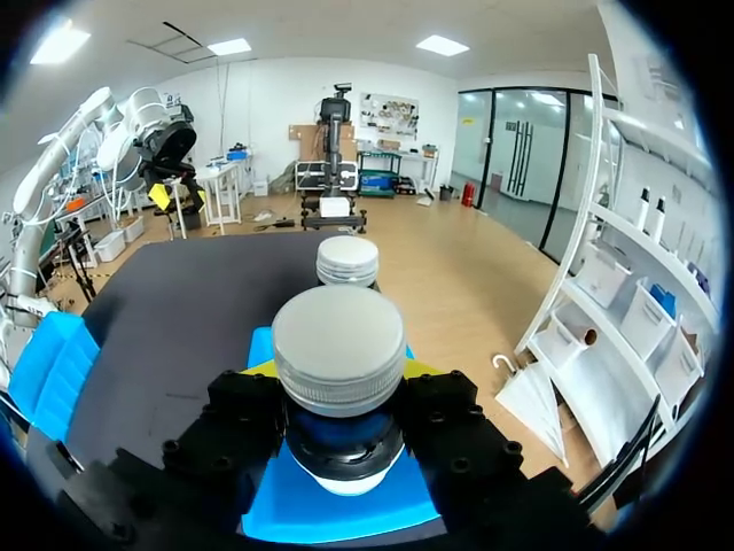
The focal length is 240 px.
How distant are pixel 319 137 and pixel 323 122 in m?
1.358

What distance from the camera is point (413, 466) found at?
0.183 meters

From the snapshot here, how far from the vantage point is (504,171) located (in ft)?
10.153

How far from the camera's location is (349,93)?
11.004 feet

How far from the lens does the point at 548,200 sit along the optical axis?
2368mm

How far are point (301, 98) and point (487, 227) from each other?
3582mm

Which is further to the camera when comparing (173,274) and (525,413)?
(525,413)

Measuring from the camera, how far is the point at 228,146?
3.377 m

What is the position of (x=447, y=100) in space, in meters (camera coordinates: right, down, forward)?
(1.823, -3.257, 3.604)

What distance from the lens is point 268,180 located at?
3.805 m

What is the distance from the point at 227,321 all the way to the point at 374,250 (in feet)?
1.034

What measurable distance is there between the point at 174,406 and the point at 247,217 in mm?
2973

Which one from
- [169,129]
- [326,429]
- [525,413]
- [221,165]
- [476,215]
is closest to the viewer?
[326,429]

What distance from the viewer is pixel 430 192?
386.3 centimetres

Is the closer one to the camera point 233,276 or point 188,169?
point 188,169

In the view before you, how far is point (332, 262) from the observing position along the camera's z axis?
146mm

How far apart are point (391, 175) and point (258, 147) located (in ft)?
7.648

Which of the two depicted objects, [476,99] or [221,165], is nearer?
[221,165]

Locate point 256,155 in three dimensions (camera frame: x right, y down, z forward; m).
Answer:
(-1.653, -1.928, 3.580)

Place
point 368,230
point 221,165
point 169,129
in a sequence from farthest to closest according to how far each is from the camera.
point 368,230, point 221,165, point 169,129

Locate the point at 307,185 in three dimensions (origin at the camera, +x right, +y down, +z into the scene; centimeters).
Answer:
(-66.0, -120.8, 333.5)

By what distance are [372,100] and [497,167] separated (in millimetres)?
2406

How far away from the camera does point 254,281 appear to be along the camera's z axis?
1.491 ft
